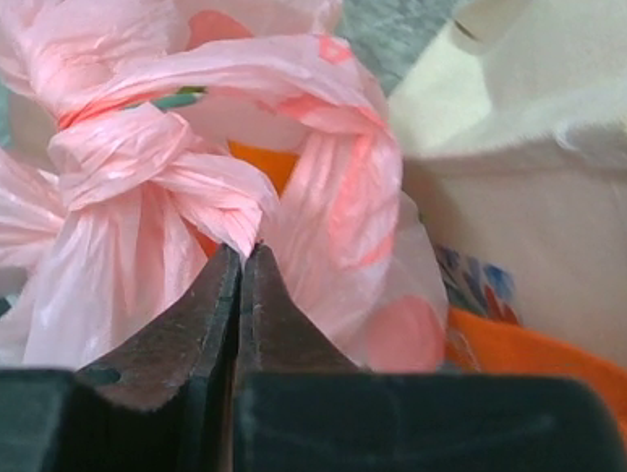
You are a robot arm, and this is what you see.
Depth of pixel (141,381) from the viewer (inches)? Round it. Format: JSON
Answer:
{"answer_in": 3}
How far back from the lens is pixel (469,80) (inches)? Round it. Format: JSON
Answer:
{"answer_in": 14}
What is the true 3D distance from pixel (141,381) to pixel (469,80) (inches)? Round it. Format: JSON
Answer:
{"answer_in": 12}
I want to know how far pixel (366,42) is from pixel (362,213). I need it in inches. Round it. Format: JSON
Answer:
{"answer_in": 9}
Which is at a greater distance from the camera, pixel (99,263) or pixel (366,42)? Format: JSON
Answer:
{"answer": "pixel (366,42)"}
What's the distance from my viewpoint to pixel (345,210) (inches)? Round it. Format: JSON
Answer:
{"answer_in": 7}
How far away does pixel (362,213) sit from the point where this was shot (inches)? Round it. Format: JSON
Answer:
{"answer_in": 7}
